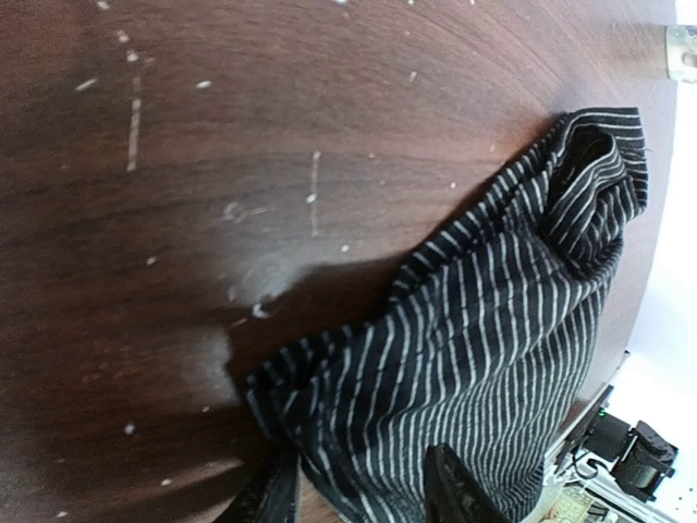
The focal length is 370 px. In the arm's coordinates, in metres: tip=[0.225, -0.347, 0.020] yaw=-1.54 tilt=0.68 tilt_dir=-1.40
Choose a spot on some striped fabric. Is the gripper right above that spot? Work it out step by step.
Striped fabric: pixel (473, 362)
Where the gripper would land: (353, 451)
Offset right in the image: about 0.035 m
Offset up in the image: about 0.022 m
Image right, in the arm's axes = (cos(yaw), sin(yaw)) = (cos(-1.54), sin(-1.54)) = (0.031, -1.000)
Image up, in the arm's axes = (-sin(yaw), cos(yaw)) = (1.000, 0.031)
Move = offset right * image right + offset up * image up = 0.035 * (0.031, -1.000) + 0.022 * (1.000, 0.031) = (0.023, -0.034) m
Target = tip + move = (0.225, -0.347) + (0.023, -0.034) = (0.248, -0.381) m
Distance to move = sqrt(0.023^2 + (-0.034)^2) = 0.041 m
Lined up (within 0.02 m)? 0.041 >= 0.02, so no
